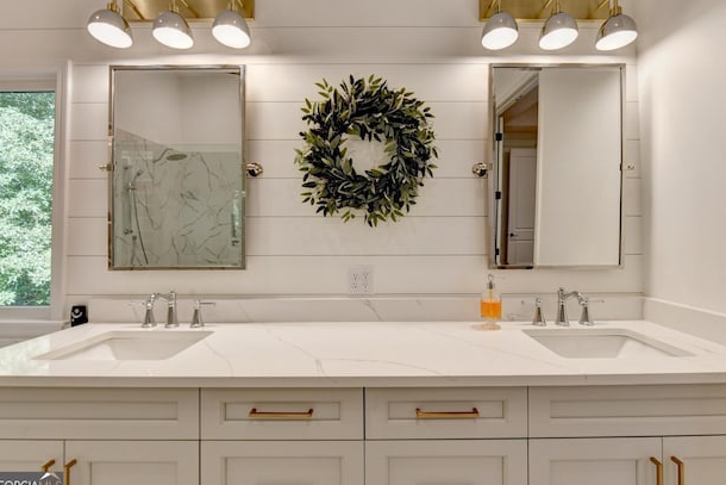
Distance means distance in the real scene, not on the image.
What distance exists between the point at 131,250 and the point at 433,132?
51.9 inches

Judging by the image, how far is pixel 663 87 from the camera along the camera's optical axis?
1441mm

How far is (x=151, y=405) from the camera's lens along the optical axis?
999 millimetres

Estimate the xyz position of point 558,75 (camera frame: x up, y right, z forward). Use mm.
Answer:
(682, 801, 1560)

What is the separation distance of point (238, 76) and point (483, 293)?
1315 millimetres

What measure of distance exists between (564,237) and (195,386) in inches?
55.9

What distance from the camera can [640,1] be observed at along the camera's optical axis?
5.07ft

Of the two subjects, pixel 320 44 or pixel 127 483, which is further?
pixel 320 44

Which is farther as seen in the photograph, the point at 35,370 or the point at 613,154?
the point at 613,154

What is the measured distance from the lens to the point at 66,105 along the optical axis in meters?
1.57

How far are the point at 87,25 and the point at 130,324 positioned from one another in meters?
1.16

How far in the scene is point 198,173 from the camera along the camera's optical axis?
5.14 feet

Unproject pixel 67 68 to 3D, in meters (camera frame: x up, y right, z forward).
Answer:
(0.71, -1.20, 1.58)

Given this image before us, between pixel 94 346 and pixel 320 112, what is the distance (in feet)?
3.91

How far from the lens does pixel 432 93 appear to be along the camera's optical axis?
62.2 inches

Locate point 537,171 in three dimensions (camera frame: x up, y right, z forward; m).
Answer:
(0.29, 0.71, 1.55)

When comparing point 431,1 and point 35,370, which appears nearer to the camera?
point 35,370

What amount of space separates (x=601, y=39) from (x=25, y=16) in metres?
2.30

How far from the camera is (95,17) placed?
1.40m

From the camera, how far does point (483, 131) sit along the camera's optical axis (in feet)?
5.19

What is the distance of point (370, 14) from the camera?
1592mm
